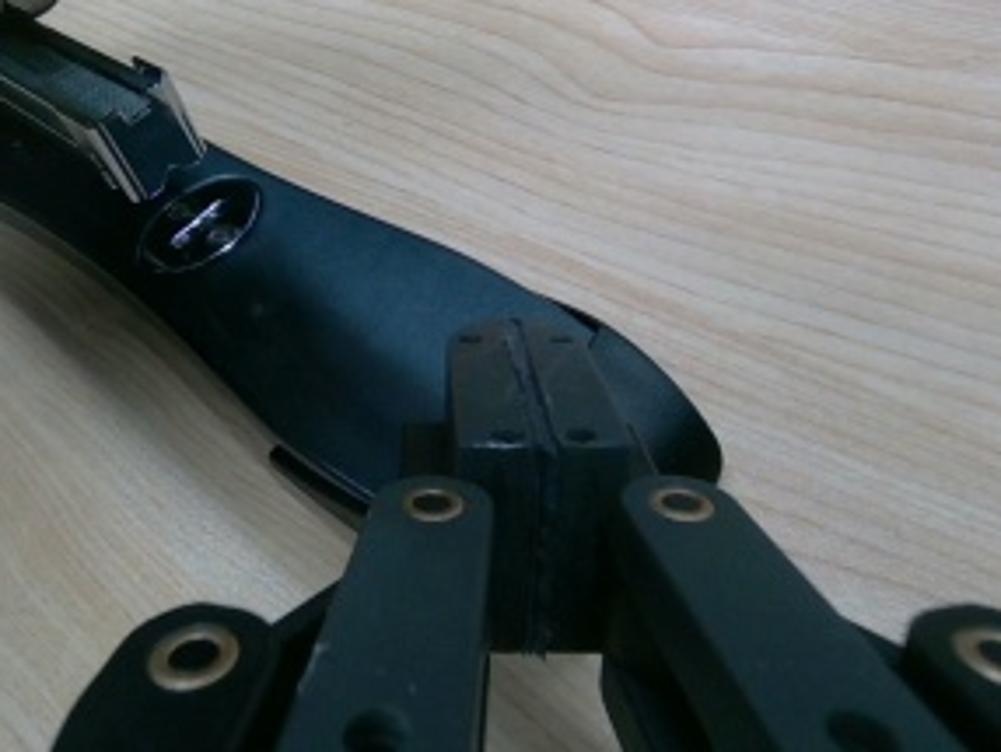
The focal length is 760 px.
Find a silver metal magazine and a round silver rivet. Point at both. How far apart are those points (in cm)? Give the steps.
Silver metal magazine: at (78, 99), depth: about 14.1 cm
Round silver rivet: at (197, 222), depth: about 15.5 cm
Offset across the image: about 2.8 cm
Depth offset = 15.5 - 14.1 = 1.4 cm
Distance = sqrt(offset across the image^2 + depth offset^2) = sqrt(2.8^2 + 1.4^2) = 3.1 cm
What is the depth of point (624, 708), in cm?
6.9
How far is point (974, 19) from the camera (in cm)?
17.6
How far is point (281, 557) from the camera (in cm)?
12.7
